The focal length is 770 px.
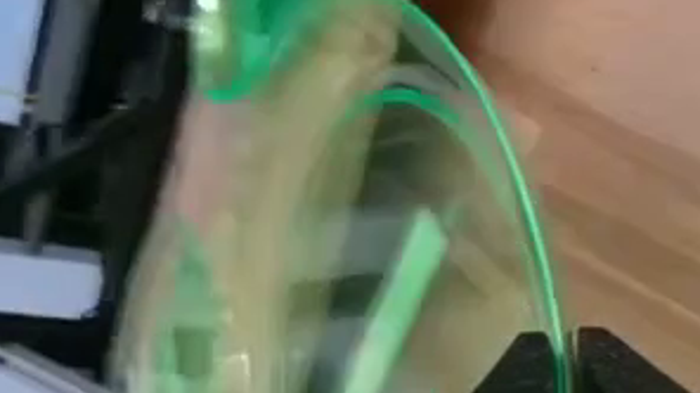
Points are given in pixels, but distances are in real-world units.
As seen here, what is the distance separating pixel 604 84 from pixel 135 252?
60.7 cm

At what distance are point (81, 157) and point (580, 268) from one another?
1.932 feet

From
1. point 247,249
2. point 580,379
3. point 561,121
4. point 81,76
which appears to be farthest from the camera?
point 81,76

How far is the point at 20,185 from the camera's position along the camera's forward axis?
0.709 metres

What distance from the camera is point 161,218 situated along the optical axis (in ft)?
2.254

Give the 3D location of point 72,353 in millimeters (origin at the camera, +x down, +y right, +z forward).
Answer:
(144, -247, 742)

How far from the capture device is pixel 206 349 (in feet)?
1.071

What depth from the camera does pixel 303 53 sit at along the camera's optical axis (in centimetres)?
28.4

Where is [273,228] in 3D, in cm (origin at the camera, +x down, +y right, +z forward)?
(1.2, -2.6, 28.3)

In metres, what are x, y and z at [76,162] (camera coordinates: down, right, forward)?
(-0.028, -0.229, 0.709)

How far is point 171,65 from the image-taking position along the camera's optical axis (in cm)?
69.6

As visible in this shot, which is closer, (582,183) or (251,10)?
(582,183)

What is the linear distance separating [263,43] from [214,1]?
2.80 inches

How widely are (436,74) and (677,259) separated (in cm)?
11.1

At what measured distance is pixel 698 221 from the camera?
0.533 feet

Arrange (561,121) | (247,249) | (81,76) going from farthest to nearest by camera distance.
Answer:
(81,76) → (247,249) → (561,121)

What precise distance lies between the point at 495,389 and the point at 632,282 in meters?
0.109

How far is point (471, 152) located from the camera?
0.239 metres

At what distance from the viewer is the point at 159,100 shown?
27.66 inches

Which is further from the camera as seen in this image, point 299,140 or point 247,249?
point 247,249

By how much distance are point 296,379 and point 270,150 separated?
0.286ft

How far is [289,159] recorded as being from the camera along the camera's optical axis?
27.9 centimetres

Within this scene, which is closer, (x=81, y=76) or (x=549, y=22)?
(x=549, y=22)
